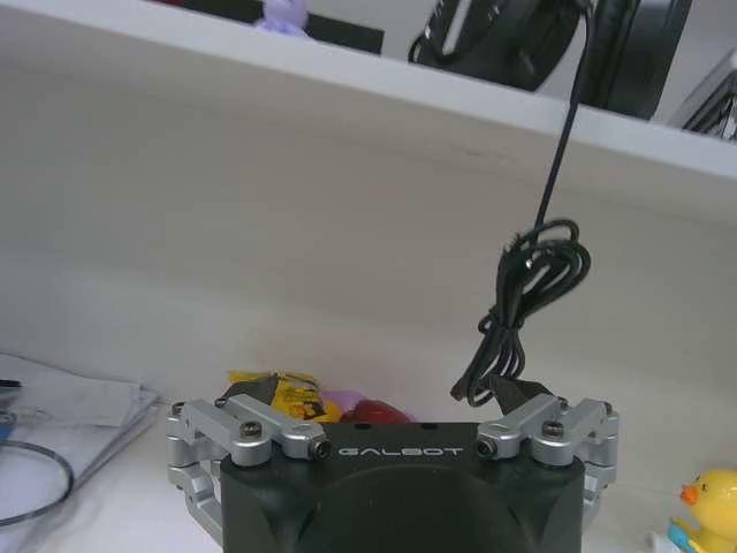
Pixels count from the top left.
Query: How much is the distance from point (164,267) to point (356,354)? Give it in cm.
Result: Around 23.7 centimetres.
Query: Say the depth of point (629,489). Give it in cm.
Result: Around 55.2 centimetres.
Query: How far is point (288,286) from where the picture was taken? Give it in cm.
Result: Around 50.7 centimetres.
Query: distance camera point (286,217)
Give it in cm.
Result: Around 49.2 centimetres.
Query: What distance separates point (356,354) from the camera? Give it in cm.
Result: Around 52.2 centimetres.
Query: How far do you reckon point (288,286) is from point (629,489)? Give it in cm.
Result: Around 48.4 centimetres.
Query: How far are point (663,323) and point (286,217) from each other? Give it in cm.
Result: Around 44.6 centimetres.
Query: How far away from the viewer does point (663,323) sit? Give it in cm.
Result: Around 51.6 centimetres.
